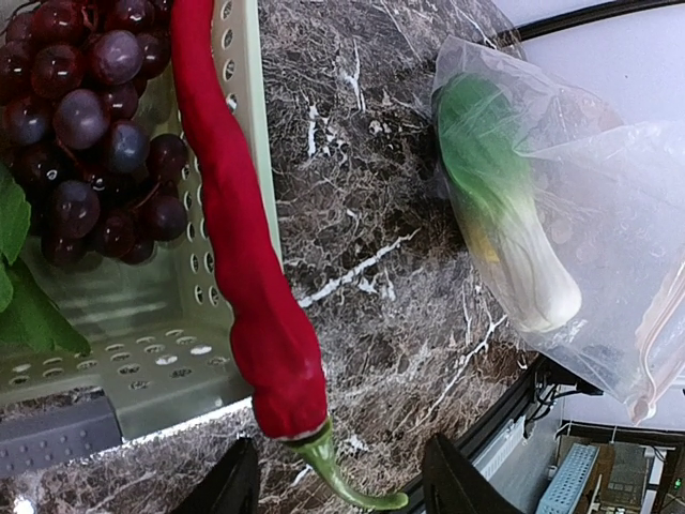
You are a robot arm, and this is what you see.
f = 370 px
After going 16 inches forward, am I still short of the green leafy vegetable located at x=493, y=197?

no

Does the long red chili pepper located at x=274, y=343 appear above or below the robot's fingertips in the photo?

above

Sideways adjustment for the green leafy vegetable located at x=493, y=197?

right 4.4 inches

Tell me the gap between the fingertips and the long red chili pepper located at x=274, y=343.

about 1.4 inches

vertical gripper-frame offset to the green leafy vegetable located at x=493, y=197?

up 1.1 inches

